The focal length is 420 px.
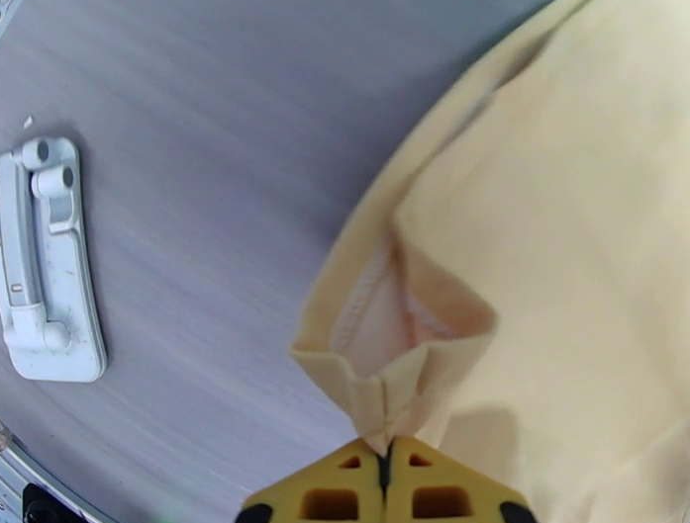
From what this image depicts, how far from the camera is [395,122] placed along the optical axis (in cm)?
16.6

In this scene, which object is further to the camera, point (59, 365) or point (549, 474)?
point (549, 474)

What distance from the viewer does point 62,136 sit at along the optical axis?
0.499 ft

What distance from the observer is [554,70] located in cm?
16.1

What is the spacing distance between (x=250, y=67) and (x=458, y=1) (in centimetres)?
10.1

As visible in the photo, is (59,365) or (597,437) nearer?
(59,365)

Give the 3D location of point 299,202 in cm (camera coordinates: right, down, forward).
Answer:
(-1.8, -2.4, 16.6)

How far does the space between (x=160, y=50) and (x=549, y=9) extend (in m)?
0.186

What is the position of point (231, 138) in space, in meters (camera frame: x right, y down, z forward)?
(-0.047, -0.050, 0.161)

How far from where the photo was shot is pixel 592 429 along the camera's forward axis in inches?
7.17

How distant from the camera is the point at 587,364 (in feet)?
0.579

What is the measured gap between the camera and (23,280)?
0.136 metres

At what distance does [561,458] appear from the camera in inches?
7.22

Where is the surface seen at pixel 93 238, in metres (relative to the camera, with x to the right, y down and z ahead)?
(-0.113, -0.010, 0.159)

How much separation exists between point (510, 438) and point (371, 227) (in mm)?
124

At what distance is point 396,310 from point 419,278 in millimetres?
16

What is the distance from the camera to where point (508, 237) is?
168 mm

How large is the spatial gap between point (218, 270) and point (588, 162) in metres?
0.173

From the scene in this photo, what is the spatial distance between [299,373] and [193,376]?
1.89 inches

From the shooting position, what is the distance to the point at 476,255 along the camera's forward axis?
0.168 meters
